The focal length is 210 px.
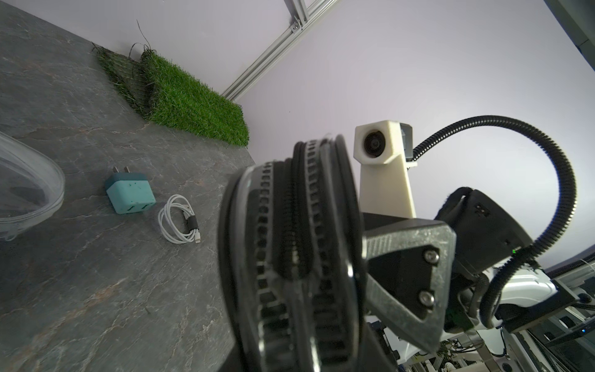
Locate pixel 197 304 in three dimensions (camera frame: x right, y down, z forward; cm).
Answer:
(-14.0, 15.6, 28.7)

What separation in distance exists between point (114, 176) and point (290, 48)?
2.196ft

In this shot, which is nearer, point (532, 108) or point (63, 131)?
point (63, 131)

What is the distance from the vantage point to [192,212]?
0.352 metres

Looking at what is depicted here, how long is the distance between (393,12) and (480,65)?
30.0cm

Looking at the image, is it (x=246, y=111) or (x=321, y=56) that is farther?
(x=246, y=111)

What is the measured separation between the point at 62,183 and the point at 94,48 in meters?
0.328

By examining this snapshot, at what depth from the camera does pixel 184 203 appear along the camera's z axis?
36.6 centimetres

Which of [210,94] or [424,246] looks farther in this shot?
[210,94]

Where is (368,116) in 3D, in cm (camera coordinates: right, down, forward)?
(22.6, -20.9, 69.5)

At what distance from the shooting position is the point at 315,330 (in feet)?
0.179

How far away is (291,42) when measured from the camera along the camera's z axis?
28.17 inches

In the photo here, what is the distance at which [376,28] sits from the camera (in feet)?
2.199

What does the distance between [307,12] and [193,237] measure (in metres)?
0.702

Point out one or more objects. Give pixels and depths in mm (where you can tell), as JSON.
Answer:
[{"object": "loose teal cube plug adapter", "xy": [130, 193], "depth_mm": 265}, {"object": "small coiled white cable", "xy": [179, 223]}]

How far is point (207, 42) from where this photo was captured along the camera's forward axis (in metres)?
0.563

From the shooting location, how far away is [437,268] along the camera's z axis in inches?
3.62

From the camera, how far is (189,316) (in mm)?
270
